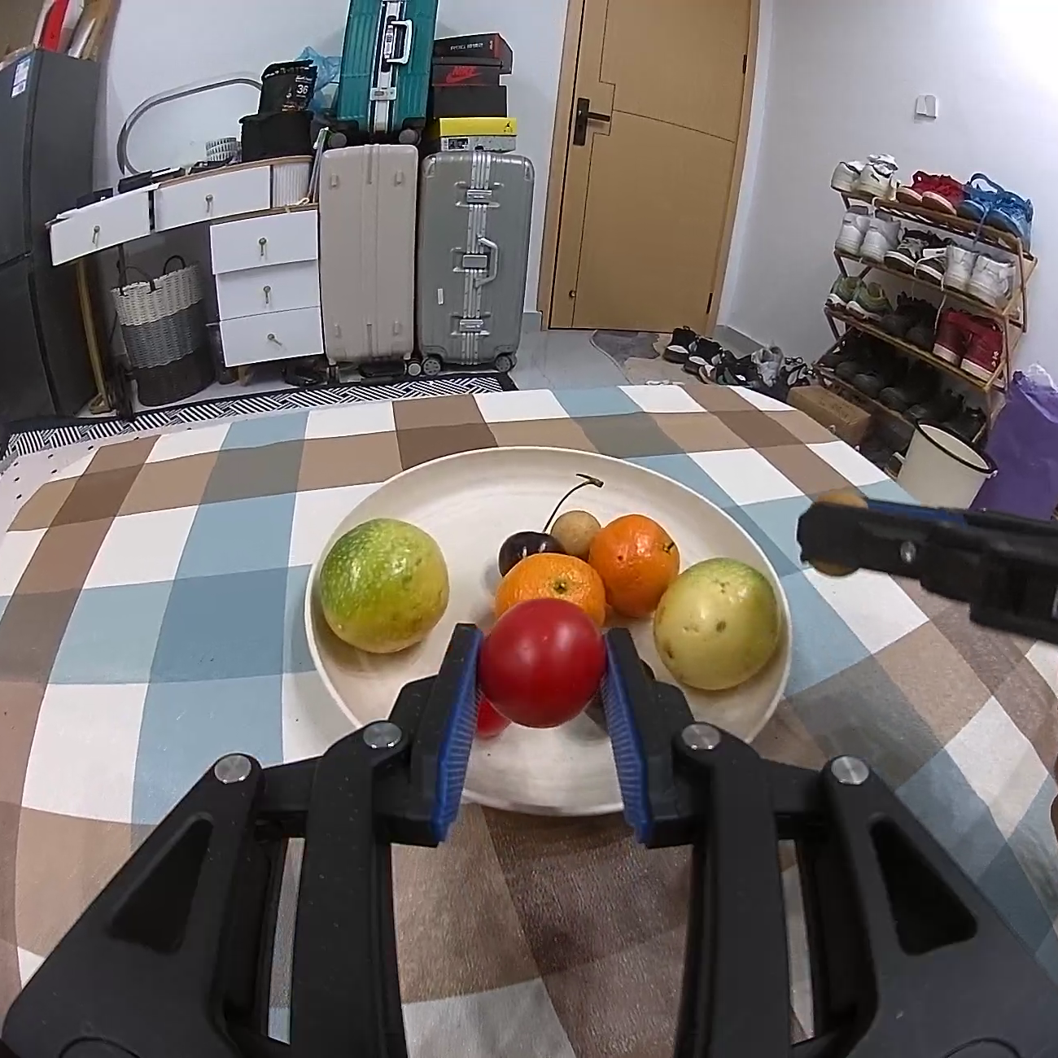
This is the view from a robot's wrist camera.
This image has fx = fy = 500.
> A list sorted from nearest to farthest from the camera puts the red tomato at x=544, y=655 before the small brown round fruit at x=576, y=526. Is that order correct or wrong?
1) correct
2) wrong
1) correct
> Would it be a mistake to say the red tomato at x=544, y=655 is farther from the camera than the small brown round fruit at x=576, y=526?
1) yes
2) no
1) yes
